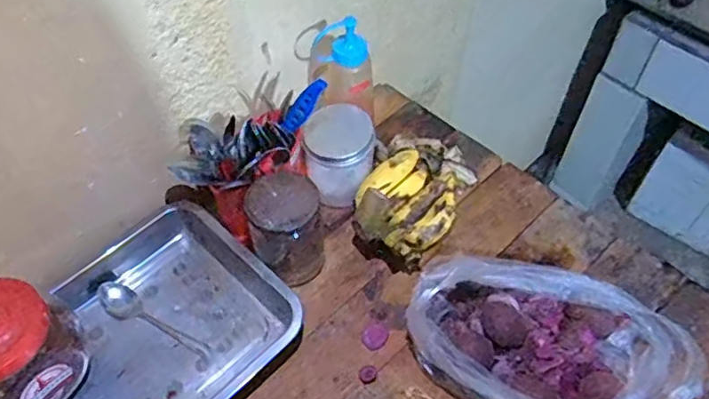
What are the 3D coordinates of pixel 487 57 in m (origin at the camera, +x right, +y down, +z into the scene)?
(0.381, -0.411, 1.769)

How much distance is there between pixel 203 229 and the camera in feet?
2.474

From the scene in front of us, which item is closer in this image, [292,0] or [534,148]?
[292,0]

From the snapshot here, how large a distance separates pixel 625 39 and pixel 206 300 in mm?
1124

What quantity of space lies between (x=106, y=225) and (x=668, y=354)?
0.648 metres

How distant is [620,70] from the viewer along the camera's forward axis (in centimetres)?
144.0

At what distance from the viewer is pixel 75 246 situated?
27.69 inches

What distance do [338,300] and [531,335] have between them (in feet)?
0.723

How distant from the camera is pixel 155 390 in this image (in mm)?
650

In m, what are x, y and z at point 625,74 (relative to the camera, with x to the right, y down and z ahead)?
(0.627, -0.291, 1.438)

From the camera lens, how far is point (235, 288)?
72.4 cm

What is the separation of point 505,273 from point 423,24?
18.41 inches

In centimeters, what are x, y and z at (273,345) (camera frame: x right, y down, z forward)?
(-9.2, 16.3, 67.2)

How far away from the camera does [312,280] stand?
73.8 centimetres

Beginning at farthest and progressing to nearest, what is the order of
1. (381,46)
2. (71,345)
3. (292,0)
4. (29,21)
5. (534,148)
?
(534,148) → (381,46) → (292,0) → (71,345) → (29,21)

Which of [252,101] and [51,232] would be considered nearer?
[51,232]

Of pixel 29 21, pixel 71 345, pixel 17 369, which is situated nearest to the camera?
pixel 29 21

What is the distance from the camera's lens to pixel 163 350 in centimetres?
67.8

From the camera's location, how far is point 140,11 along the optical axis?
0.583 metres

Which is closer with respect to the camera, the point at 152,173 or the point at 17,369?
the point at 17,369

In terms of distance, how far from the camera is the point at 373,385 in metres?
0.657

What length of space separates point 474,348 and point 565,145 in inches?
46.92

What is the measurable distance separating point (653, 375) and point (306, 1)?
0.570 m
